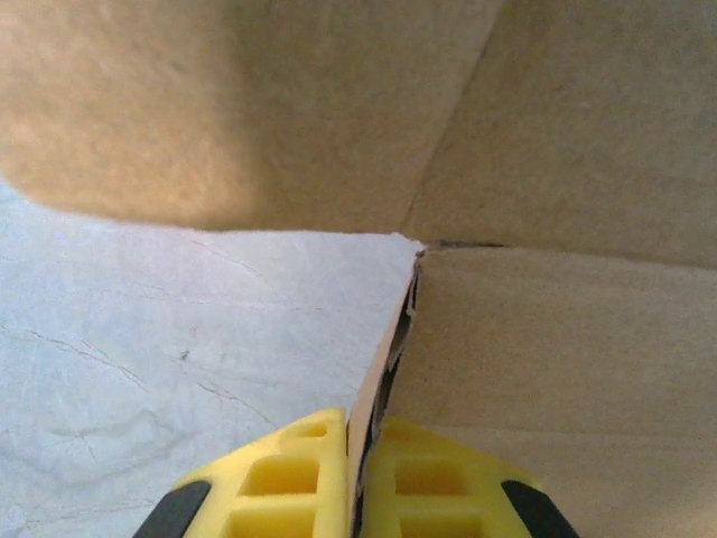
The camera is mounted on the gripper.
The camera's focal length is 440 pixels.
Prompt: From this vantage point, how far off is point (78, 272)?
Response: about 29 centimetres

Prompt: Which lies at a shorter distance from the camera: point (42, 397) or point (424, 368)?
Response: point (424, 368)

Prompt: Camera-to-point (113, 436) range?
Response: about 23 centimetres

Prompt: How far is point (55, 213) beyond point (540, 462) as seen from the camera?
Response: about 21 centimetres

